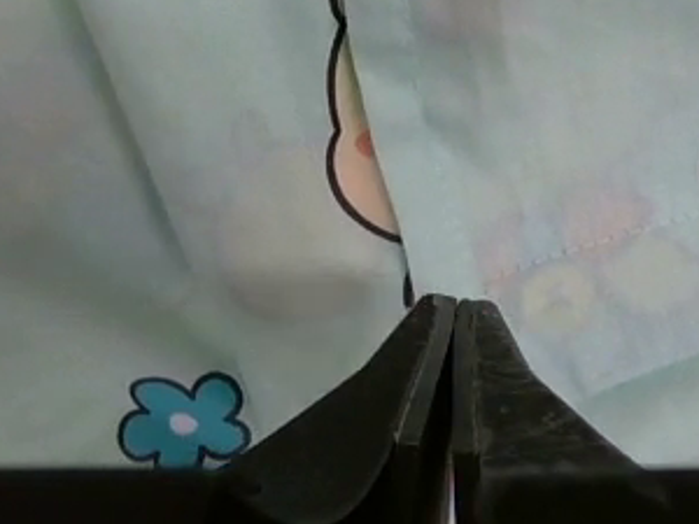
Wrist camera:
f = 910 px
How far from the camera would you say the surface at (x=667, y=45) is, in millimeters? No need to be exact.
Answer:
160
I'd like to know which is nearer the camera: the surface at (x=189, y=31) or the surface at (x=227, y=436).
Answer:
surface at (x=189, y=31)
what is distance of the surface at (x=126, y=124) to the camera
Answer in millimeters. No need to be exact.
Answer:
167
